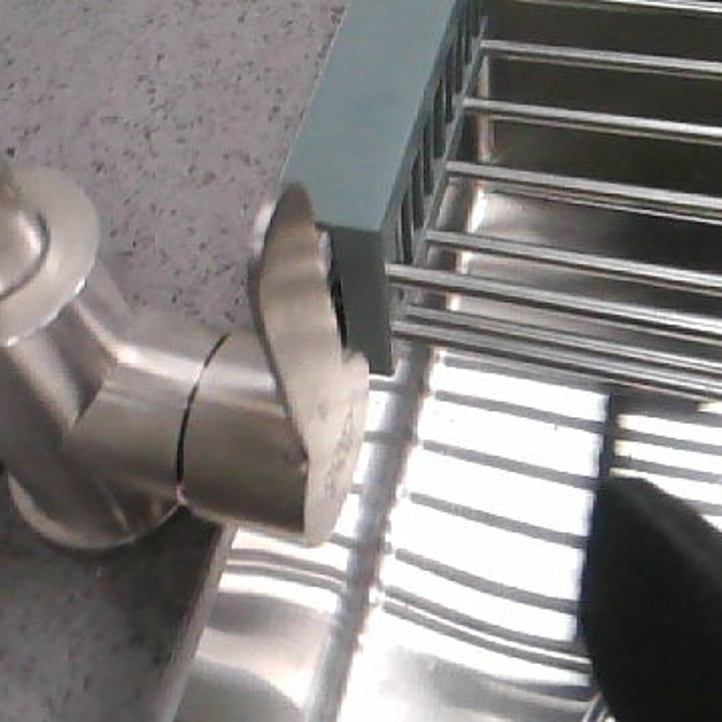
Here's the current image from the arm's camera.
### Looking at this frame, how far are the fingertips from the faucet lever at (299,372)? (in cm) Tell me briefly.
Close to 6.1 cm.

